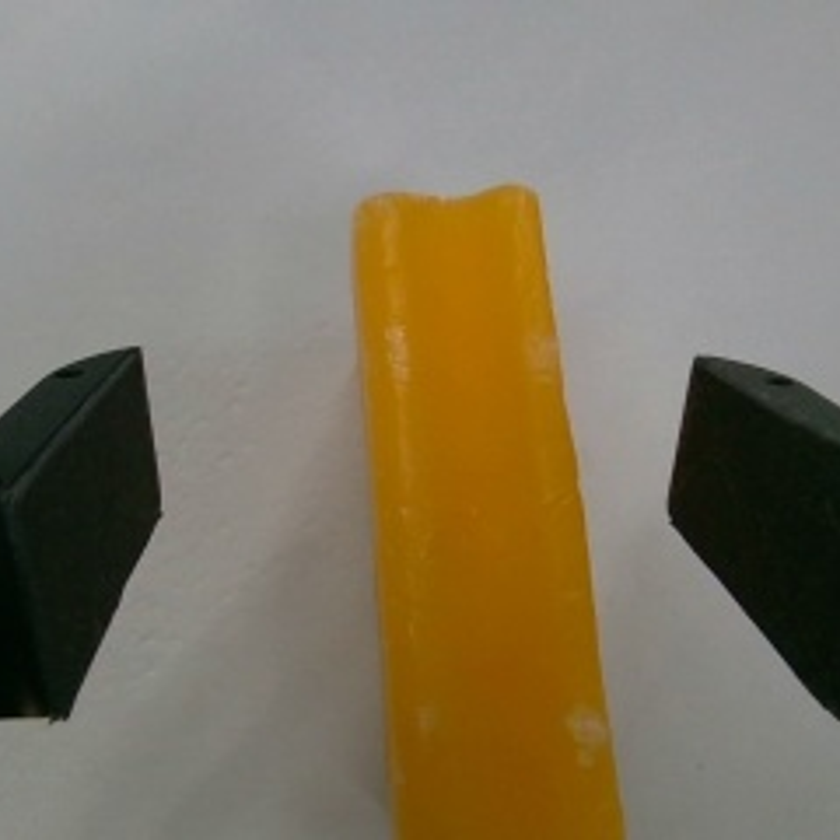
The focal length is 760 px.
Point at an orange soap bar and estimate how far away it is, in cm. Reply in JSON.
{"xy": [495, 698], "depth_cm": 9.8}
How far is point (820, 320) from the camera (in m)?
0.183
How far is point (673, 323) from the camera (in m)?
0.183
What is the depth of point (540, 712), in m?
0.098
